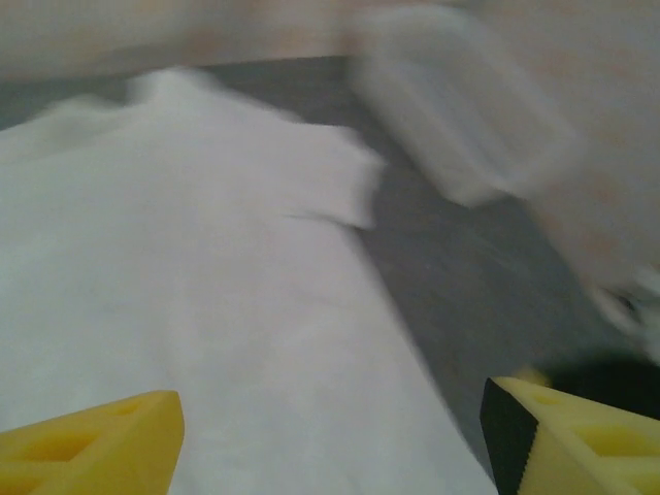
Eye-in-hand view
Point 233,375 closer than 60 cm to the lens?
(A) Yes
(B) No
A
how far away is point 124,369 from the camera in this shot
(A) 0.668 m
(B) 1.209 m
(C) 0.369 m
C
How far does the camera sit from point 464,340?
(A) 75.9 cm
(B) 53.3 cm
B
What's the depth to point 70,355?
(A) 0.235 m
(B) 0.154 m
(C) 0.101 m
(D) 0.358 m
D
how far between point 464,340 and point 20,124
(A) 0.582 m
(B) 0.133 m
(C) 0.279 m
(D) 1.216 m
A
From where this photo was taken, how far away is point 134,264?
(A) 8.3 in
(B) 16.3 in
B
